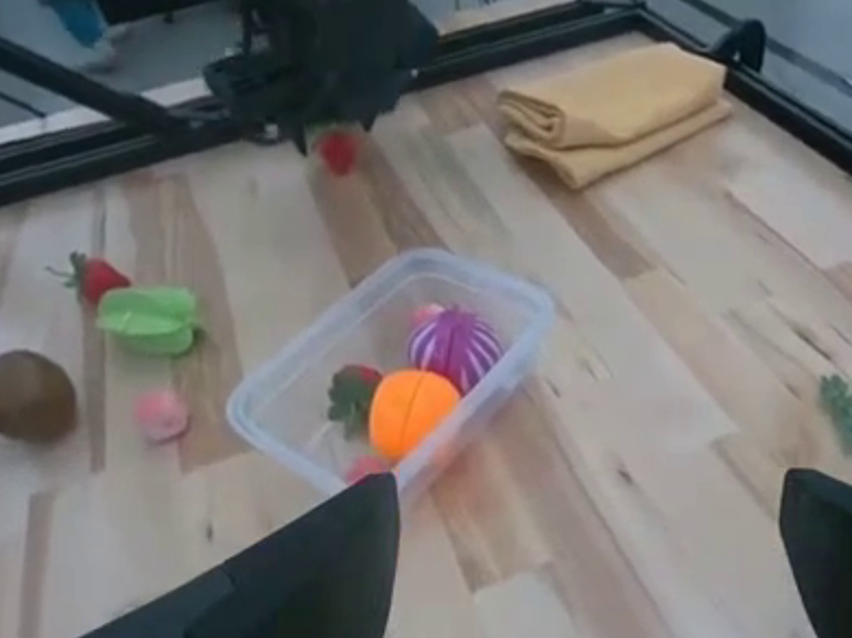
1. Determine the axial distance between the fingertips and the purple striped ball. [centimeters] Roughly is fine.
30 cm
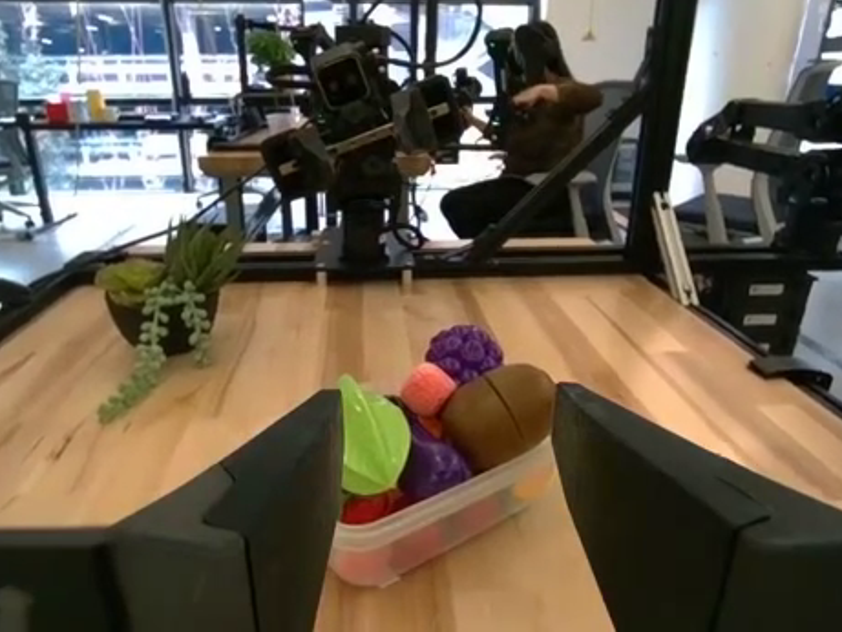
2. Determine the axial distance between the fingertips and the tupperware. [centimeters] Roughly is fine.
12 cm
